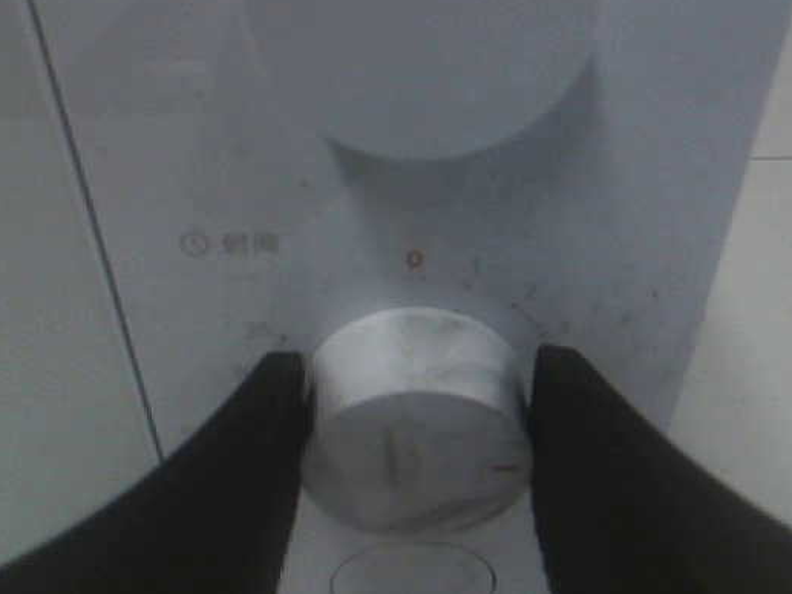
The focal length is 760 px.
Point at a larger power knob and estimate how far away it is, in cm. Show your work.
Pixel: (420, 6)
Edges: (247, 14), (596, 14)
Apparent size = 596 - 247 = 349 px
True size ~ 3.9 cm
Depth = focal length * true size / apparent size = 760 * 3.9 / 349 = 8.5 cm
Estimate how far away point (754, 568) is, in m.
0.064
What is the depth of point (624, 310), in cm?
13.0
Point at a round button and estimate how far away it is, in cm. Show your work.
Pixel: (414, 580)
Edges: (334, 572), (494, 572)
Apparent size = 494 - 334 = 160 px
True size ~ 3.3 cm
Depth = focal length * true size / apparent size = 760 * 3.3 / 160 = 15.7 cm
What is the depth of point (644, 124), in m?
0.112
